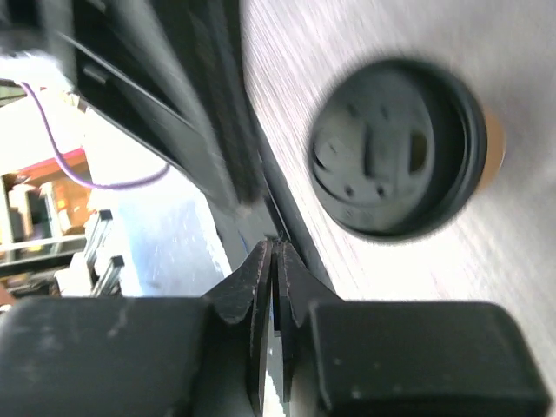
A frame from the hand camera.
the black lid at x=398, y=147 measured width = 8 cm.
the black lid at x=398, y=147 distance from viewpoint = 14 cm.
